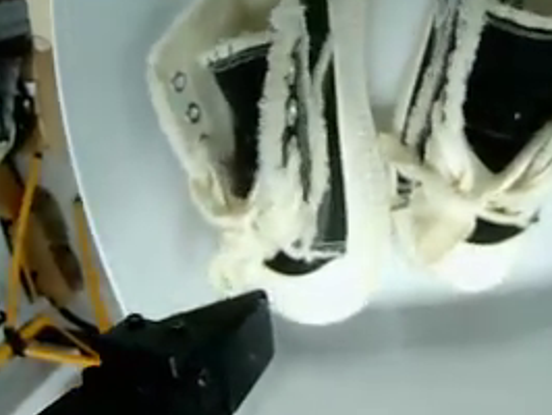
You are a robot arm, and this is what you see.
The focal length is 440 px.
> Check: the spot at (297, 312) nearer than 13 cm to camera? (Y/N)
N
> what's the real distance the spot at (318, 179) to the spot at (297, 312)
It's about 9 cm.
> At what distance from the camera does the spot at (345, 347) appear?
I'd estimate 33 cm.
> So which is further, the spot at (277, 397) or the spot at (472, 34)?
The spot at (277, 397) sits farther back.
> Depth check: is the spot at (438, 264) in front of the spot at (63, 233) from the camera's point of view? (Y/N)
Y
